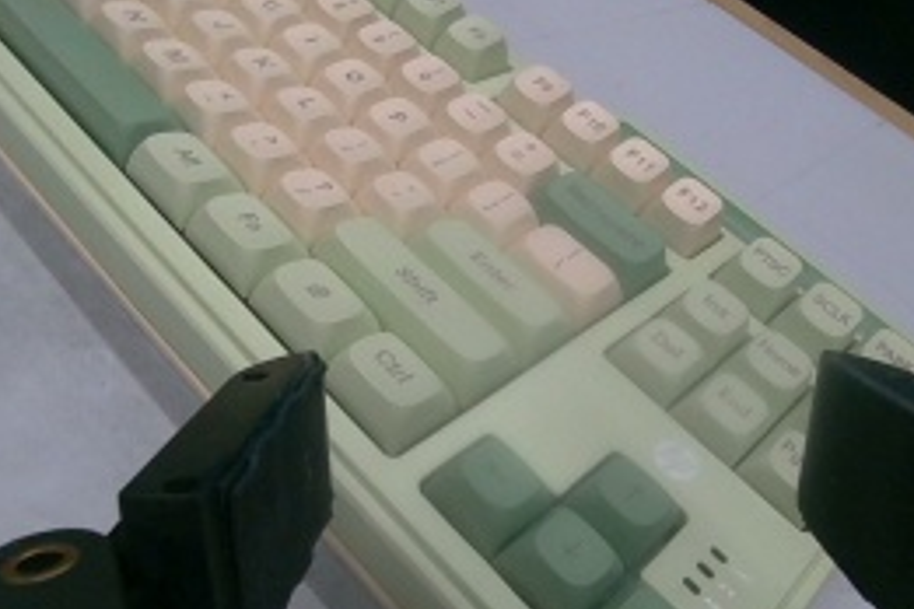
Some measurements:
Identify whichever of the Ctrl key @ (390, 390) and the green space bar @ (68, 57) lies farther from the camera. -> the green space bar
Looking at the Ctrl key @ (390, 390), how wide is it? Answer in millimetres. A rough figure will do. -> approximately 22 mm
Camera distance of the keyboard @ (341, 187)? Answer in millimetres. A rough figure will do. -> approximately 181 mm
